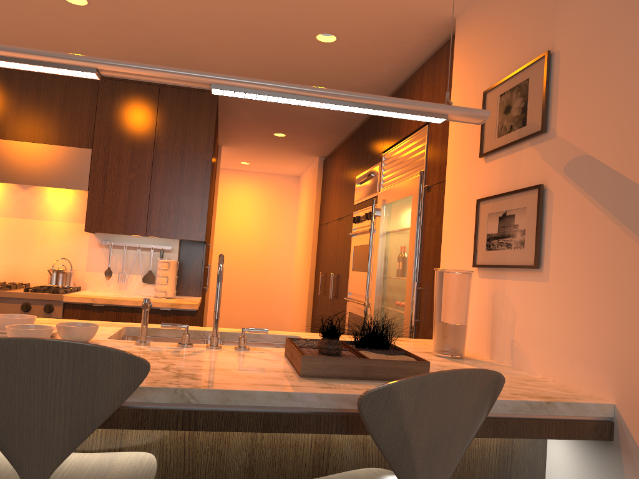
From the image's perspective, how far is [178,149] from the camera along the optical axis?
427 centimetres

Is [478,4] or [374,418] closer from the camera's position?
[374,418]

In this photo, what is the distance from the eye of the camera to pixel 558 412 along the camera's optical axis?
1.50 meters

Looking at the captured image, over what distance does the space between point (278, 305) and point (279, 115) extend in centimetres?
382

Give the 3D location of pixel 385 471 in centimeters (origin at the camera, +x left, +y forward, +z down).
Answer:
(-18, 154, 65)

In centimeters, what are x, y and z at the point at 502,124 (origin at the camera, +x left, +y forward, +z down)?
(-75, 227, -47)

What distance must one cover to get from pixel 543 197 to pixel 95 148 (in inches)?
132

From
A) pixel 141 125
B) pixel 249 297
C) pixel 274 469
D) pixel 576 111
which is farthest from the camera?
pixel 249 297

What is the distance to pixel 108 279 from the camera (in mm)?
4380

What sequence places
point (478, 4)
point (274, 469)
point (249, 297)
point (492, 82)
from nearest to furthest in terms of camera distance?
point (274, 469), point (492, 82), point (478, 4), point (249, 297)

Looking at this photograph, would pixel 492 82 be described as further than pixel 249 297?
No

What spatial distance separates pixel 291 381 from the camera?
151cm

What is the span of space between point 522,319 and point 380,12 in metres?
1.77

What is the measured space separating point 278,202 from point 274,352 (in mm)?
6349

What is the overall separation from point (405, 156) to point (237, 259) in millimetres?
4858

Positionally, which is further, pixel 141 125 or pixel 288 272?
pixel 288 272

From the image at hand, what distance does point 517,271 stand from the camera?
2.09m

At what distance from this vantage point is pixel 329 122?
514 centimetres

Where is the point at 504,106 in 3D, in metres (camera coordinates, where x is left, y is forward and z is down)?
(-0.76, 2.27, -0.54)

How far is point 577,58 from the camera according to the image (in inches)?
72.4

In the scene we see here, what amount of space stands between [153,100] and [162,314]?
1650 millimetres

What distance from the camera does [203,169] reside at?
4.30 meters

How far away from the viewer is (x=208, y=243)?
566 cm
